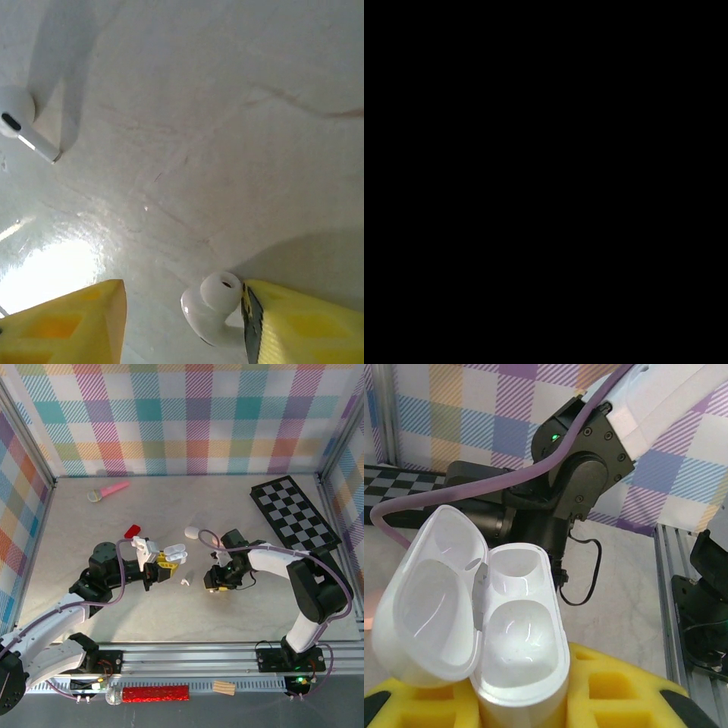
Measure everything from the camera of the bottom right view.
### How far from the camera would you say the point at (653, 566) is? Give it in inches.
22.8

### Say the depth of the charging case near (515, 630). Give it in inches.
2.8

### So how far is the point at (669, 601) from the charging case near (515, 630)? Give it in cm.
48.3

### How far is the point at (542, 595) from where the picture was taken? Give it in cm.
7.8

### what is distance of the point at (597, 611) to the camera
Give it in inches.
17.7

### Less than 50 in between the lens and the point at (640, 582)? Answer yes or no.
yes

